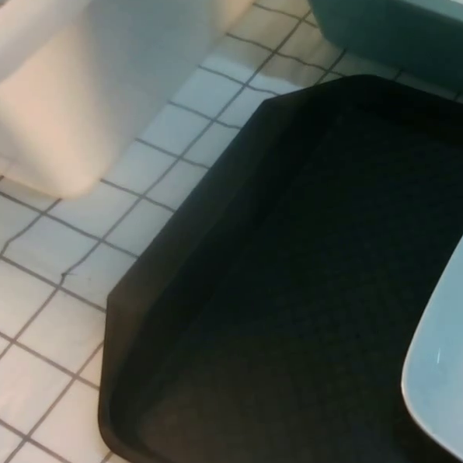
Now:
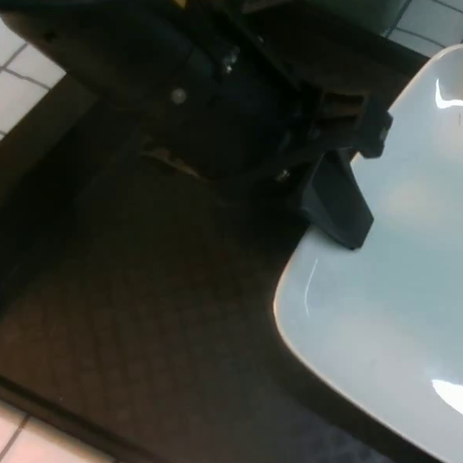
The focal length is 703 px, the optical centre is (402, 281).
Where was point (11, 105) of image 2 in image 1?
[190, 190]
